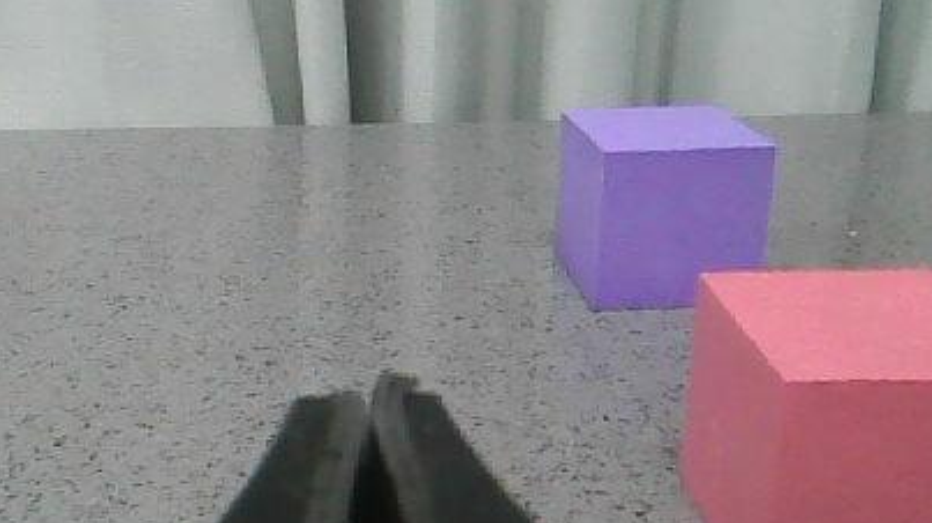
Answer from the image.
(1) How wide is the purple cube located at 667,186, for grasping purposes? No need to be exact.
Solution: About 3 inches across.
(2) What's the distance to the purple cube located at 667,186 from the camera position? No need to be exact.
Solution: 15 inches.
